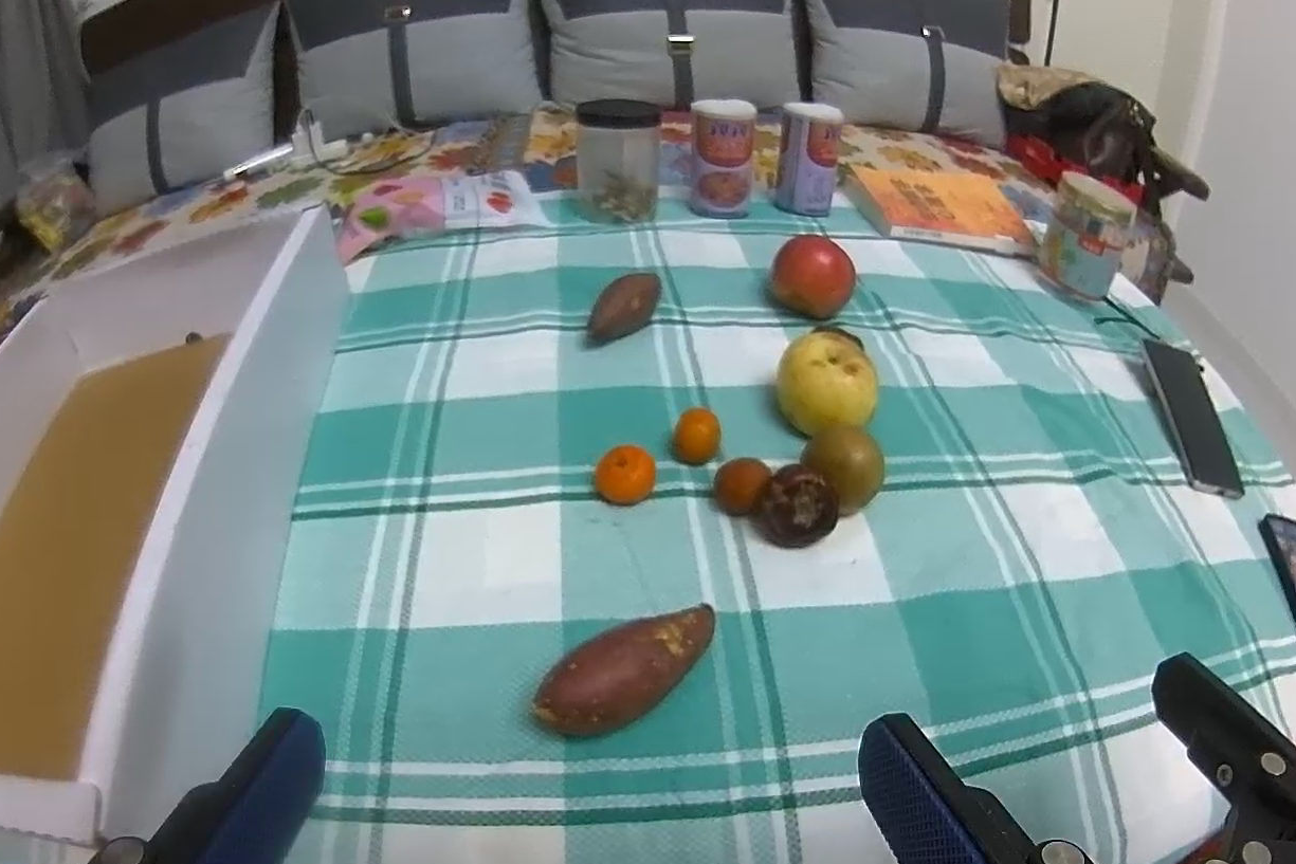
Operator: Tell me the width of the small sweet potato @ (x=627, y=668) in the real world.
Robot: 3.7 cm
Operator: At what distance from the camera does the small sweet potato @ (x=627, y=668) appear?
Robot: 25.6 cm
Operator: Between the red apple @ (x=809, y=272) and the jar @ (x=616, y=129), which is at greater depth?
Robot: The jar
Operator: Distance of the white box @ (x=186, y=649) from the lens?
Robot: 22.4 cm
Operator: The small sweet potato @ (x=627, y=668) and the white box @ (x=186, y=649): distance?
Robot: 18.0 cm
